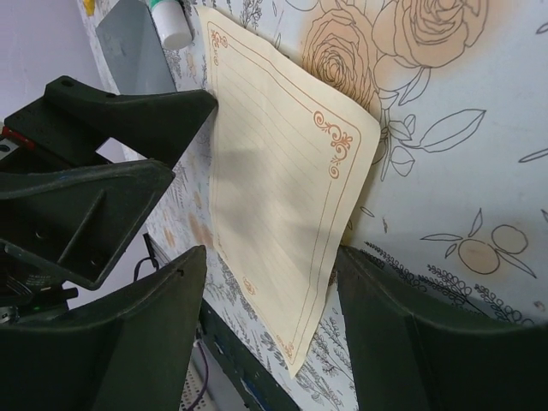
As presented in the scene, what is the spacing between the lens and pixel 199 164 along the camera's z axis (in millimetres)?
294

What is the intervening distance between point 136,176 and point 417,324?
0.132 metres

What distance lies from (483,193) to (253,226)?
0.521 feet

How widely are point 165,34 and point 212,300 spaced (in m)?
0.302

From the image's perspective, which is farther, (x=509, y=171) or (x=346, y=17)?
(x=346, y=17)

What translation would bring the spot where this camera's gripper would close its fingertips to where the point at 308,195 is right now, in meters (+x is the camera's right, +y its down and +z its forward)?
(0.017, -0.025, 0.009)

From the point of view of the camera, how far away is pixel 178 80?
273 mm

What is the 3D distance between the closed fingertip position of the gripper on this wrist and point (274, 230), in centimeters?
5.3

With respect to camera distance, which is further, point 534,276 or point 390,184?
point 390,184

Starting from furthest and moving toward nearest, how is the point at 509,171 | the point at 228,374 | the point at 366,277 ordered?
the point at 228,374
the point at 366,277
the point at 509,171

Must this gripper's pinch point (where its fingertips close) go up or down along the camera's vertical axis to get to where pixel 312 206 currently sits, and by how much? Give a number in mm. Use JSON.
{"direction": "up", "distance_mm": 20}

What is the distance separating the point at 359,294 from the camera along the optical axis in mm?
111

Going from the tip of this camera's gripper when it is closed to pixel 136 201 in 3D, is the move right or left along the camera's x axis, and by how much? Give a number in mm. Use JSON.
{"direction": "left", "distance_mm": 65}

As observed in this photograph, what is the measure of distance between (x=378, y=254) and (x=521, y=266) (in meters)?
0.052

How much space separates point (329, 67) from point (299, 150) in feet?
0.131

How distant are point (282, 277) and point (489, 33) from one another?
168 millimetres

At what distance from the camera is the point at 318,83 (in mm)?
127

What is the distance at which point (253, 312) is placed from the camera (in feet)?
0.956

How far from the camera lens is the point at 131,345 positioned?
73mm

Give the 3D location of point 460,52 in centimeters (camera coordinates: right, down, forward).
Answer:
(4.6, -3.9, 8.3)

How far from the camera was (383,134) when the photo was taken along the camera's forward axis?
0.111 meters

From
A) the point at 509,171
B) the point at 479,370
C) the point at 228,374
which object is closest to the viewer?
the point at 479,370

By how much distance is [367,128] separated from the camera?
114mm

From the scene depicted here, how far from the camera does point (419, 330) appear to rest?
0.222ft

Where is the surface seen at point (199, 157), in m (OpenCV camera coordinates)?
(-0.064, -0.044, 0.287)

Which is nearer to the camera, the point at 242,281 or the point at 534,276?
the point at 534,276

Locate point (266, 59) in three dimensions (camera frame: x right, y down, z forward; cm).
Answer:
(-0.4, -6.9, 15.5)
